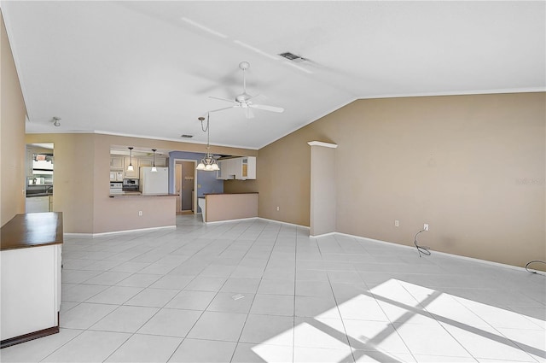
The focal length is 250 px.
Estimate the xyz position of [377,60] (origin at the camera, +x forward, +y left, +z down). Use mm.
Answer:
(3375, -1421, -1647)

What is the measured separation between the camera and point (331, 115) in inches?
238

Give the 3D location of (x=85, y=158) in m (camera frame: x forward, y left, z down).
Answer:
(5.46, 4.12, -0.51)

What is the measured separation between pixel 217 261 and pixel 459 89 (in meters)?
4.82

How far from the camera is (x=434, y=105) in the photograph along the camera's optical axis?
448cm

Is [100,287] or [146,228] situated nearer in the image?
[100,287]

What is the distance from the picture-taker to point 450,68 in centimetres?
338

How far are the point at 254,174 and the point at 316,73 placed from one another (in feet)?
15.0

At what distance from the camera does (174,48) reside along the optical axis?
10.3 feet

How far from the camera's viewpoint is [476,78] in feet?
11.6

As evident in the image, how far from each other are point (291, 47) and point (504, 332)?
3.62 meters

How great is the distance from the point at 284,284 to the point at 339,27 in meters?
3.01

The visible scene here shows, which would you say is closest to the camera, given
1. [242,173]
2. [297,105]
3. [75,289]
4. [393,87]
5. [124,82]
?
[75,289]

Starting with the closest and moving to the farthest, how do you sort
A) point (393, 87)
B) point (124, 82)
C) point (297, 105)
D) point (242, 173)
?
point (124, 82) → point (393, 87) → point (297, 105) → point (242, 173)

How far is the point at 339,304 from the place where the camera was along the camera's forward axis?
8.50ft

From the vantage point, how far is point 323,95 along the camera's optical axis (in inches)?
200

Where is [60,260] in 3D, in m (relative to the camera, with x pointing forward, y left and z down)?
(2.32, 1.99, 0.74)

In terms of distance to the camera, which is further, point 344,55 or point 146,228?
point 146,228

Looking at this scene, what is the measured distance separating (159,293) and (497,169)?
511cm

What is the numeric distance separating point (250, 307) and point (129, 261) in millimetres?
2411

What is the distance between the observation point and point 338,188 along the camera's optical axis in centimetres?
589

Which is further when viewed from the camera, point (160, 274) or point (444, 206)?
point (444, 206)

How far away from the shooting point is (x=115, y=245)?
478cm
